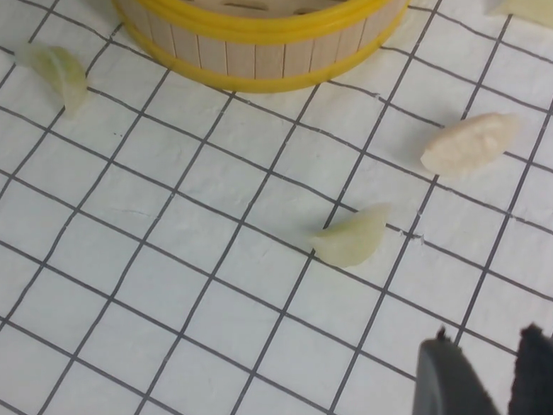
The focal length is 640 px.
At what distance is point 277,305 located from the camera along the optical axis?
14.94 inches

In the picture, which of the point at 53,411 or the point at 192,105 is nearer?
the point at 53,411

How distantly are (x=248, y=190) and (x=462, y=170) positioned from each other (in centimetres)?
13.5

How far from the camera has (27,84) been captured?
1.421 feet

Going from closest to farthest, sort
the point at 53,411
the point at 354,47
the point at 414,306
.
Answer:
1. the point at 53,411
2. the point at 414,306
3. the point at 354,47

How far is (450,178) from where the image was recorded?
16.38 inches

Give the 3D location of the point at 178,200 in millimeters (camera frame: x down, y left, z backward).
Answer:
(-4, 62, -404)

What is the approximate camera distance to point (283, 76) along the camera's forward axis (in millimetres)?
422

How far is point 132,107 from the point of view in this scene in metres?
0.429

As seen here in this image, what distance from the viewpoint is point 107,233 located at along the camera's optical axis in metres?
0.394

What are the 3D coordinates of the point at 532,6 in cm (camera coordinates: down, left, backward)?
(-13.7, -17.4, -45.8)

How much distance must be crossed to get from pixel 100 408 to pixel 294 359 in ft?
0.374

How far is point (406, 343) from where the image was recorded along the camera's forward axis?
37.4cm

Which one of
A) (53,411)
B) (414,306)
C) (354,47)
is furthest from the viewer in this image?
(354,47)

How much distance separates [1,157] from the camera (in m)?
0.412

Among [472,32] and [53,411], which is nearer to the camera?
[53,411]

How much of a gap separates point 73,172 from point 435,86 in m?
0.246

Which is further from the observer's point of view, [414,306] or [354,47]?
[354,47]

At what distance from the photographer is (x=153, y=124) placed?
42.4cm

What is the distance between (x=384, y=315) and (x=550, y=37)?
23.3 cm

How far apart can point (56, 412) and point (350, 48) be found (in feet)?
0.938

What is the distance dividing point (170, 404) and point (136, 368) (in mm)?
29

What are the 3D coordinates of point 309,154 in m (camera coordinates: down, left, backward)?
(-0.034, -0.021, -0.419)
